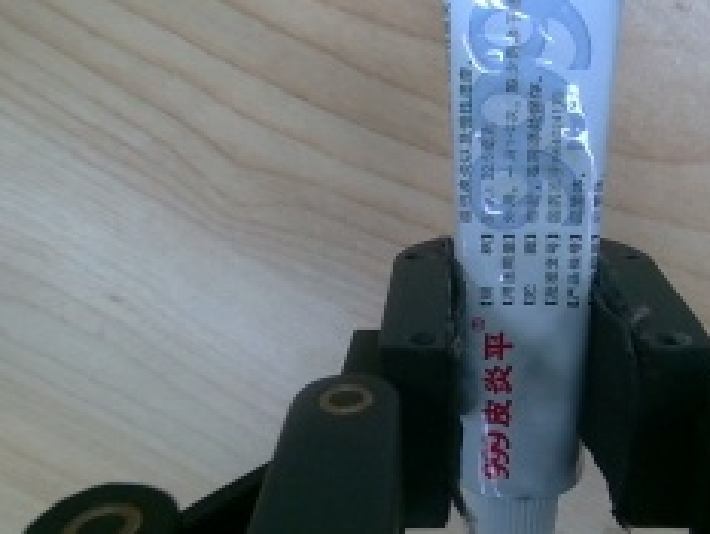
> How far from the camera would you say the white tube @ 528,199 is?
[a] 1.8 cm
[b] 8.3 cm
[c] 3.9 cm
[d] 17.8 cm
b
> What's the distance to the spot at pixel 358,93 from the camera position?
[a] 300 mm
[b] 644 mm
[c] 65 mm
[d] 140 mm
d
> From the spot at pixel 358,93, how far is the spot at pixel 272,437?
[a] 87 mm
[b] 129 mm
a
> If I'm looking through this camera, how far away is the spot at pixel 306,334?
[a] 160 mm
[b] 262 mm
a
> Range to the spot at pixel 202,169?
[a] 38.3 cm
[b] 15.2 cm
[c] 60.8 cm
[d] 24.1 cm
b
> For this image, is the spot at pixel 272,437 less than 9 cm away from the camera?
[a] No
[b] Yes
a
